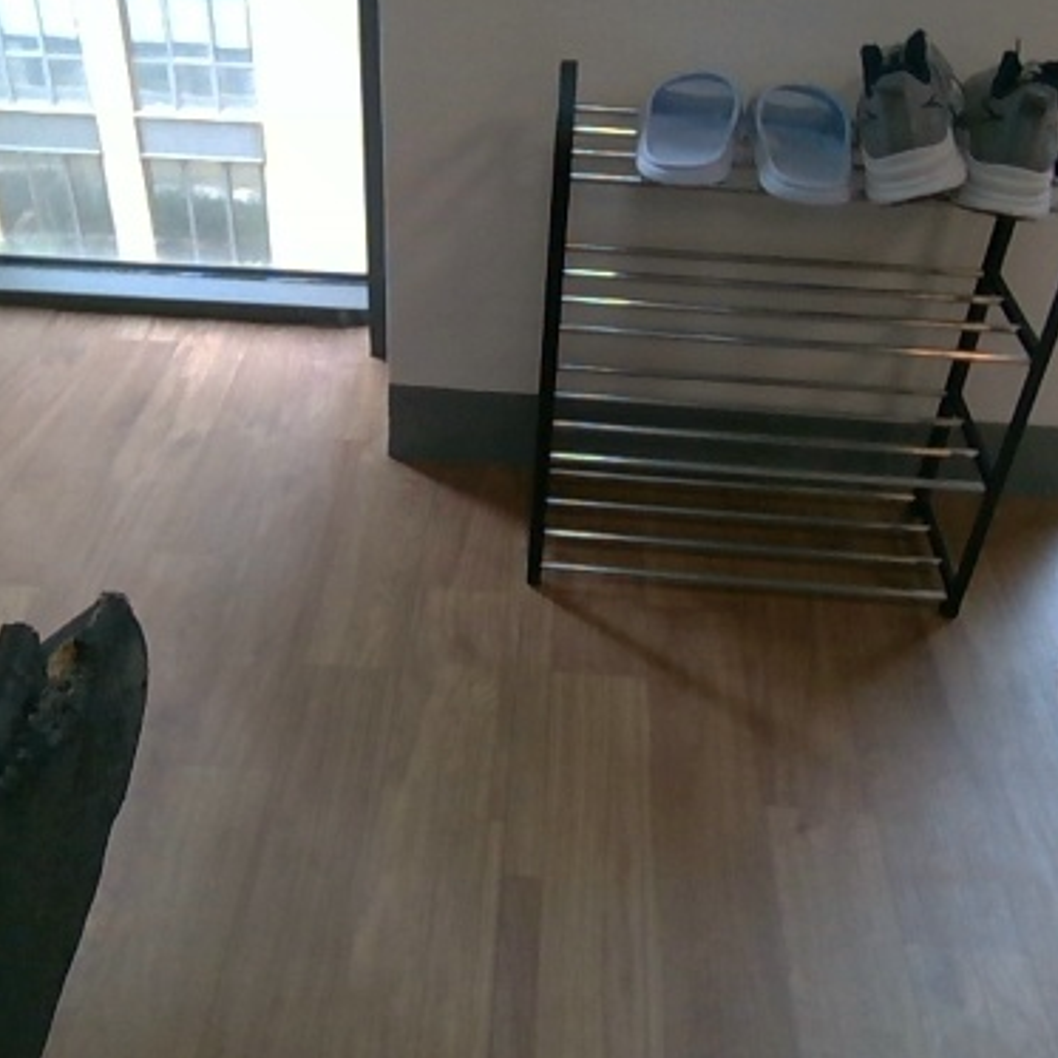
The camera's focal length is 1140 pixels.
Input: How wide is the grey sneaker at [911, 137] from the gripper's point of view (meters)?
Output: 0.081 meters
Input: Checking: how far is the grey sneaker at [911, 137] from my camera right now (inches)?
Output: 36.8 inches
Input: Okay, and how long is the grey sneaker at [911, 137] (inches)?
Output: 5.1 inches
